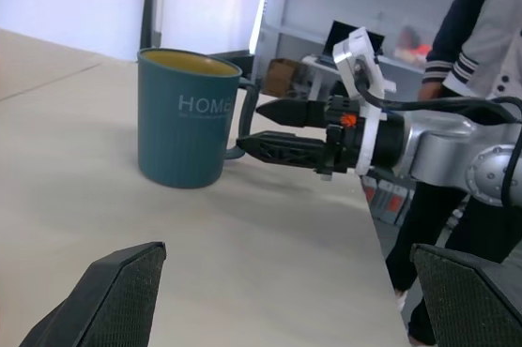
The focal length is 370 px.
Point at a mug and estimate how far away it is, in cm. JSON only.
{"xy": [183, 116], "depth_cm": 27.0}
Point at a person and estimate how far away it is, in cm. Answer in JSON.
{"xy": [494, 45], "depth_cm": 76.4}
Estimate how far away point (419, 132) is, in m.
0.300
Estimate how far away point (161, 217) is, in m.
0.266
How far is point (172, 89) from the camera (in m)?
0.261
